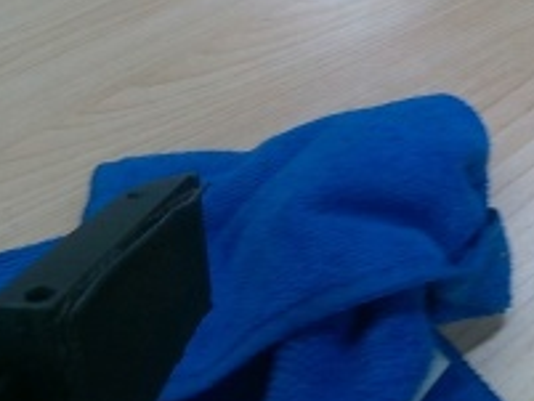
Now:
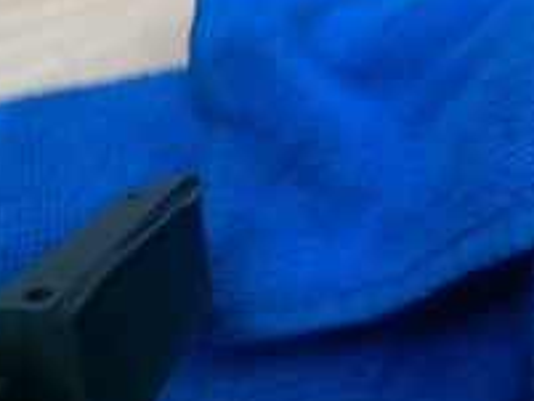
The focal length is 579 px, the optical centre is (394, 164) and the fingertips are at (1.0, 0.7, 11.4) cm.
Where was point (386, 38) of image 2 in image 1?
[212, 201]
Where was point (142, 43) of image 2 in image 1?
[68, 206]
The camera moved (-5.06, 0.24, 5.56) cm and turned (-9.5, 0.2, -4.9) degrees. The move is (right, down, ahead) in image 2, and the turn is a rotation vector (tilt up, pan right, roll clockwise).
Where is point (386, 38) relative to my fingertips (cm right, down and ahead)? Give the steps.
Same point in image 1: (212, 201)
Lens distortion: small
Without the rotation = (212, 201) rotated by (9.5, -0.2, 4.9) degrees = (210, 89)
Disparity in x = 210 - 386 = -176 px
Pixels from centre = 210 - 394 = -184 px
Depth = (focal length * move right - pixels from centre * move ahead) / disparity = (579 * (-5.06) - (-184) * 5.56) / (-176) = (-2929.74 - (-1023.04)) / (-176) = -1906.7 / (-176) = 10.8 cm
Right of the camera = (x - centre x) * depth / focal length = (386 - 394) * 10.8 / 579 = -0.1 cm
Down from the camera = (y - centre y) * depth / focal length = (38 - 164) * 10.8 / 579 = -2.4 cm
From the fingertips = (right, down, depth) - fingertips = (-0.1, -2.4, 10.8) - (1.0, 0.7, 11.4) = (-1.1, -3.1, -0.6) cm
Between the fingers? no
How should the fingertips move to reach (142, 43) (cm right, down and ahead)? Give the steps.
Same point in image 1: (68, 206)
Lens distortion: small
Without the rotation = (68, 206) rotated by (9.5, -0.2, 4.9) degrees = (65, 81)
Disparity in x = 65 - 142 = -77 px
Pixels from centre = 65 - 394 = -329 px
Depth = (focal length * move right - pixels from centre * move ahead) / disparity = (579 * (-5.06) - (-329) * 5.56) / (-77) = (-2929.74 - (-1829.24)) / (-77) = -1100.5 / (-77) = 14.3 cm
Right of the camera = (x - centre x) * depth / focal length = (142 - 394) * 14.3 / 579 = -6.2 cm
Down from the camera = (y - centre y) * depth / focal length = (43 - 164) * 14.3 / 579 = -3.0 cm
From the fingertips = (right, down, depth) - fingertips = (-6.2, -3.0, 14.3) - (1.0, 0.7, 11.4) = (-7.2, -3.7, 2.9) cm
Between the fingers? no
